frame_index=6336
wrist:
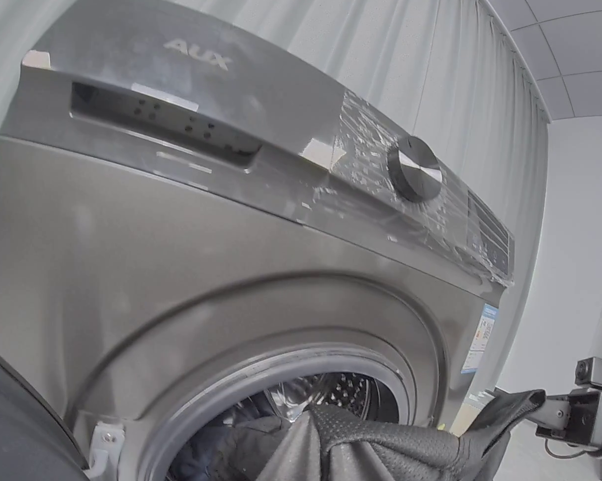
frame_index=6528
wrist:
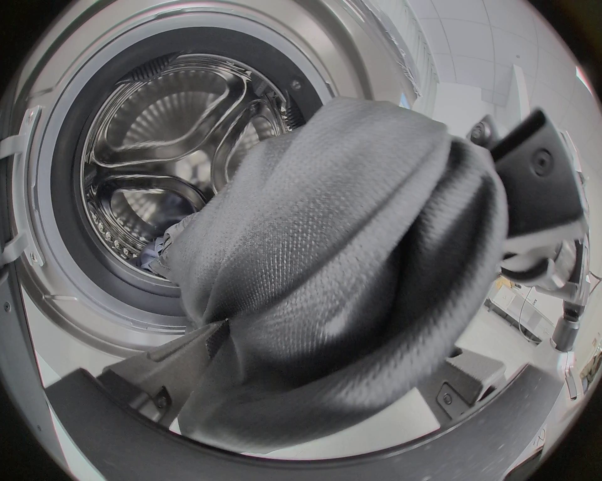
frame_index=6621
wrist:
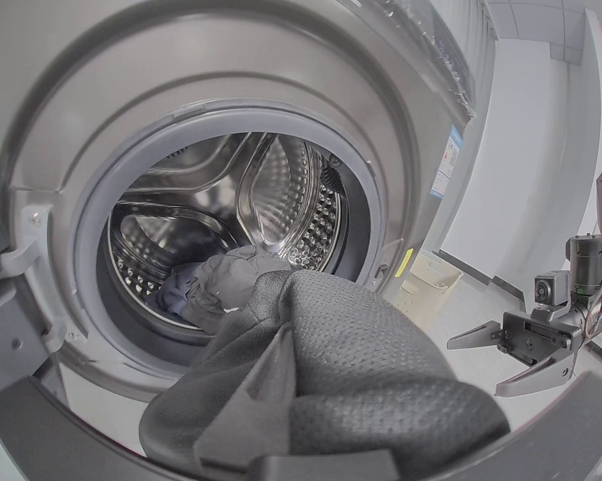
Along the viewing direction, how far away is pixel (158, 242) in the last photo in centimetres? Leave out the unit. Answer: 39.9
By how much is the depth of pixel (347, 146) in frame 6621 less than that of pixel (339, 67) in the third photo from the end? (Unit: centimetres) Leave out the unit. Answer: 64.6
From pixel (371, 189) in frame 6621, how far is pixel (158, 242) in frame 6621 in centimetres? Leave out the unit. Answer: 44.4
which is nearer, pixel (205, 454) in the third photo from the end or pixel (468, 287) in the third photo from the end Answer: pixel (468, 287) in the third photo from the end
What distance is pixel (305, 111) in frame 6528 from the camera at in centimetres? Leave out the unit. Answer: 15.9
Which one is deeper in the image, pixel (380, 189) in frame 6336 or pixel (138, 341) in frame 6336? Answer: pixel (380, 189) in frame 6336
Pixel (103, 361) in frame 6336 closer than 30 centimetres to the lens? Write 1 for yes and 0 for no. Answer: 1
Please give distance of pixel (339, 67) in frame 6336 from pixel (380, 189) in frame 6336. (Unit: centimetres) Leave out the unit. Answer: 83.3
